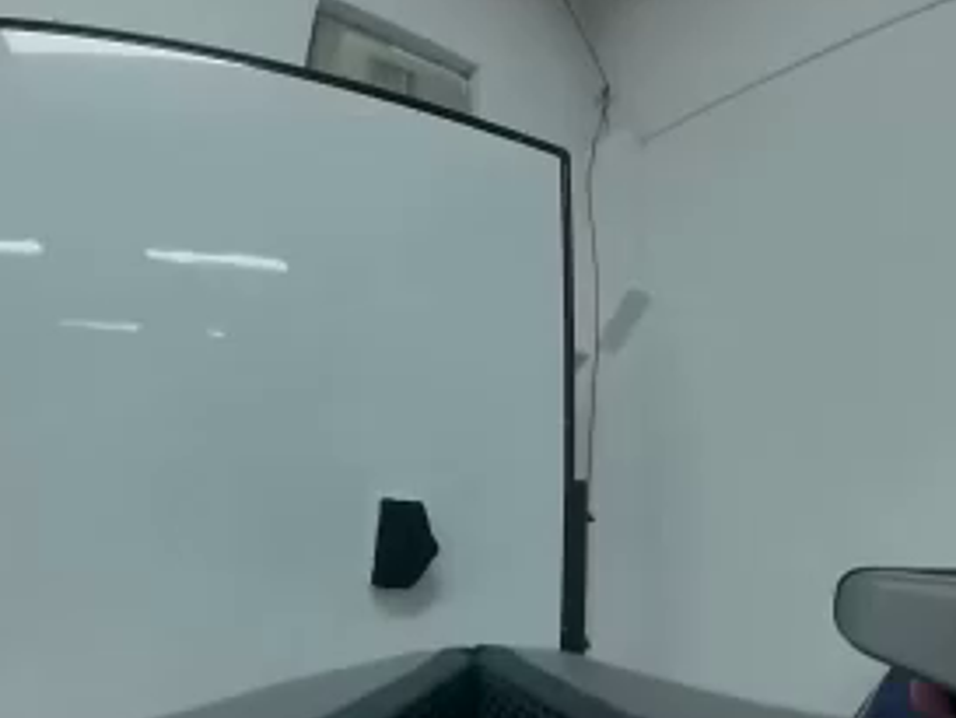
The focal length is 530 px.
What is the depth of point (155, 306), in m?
0.553
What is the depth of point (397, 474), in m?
0.671
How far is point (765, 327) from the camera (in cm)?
116.4
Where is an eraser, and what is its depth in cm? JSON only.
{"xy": [404, 541], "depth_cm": 63.3}
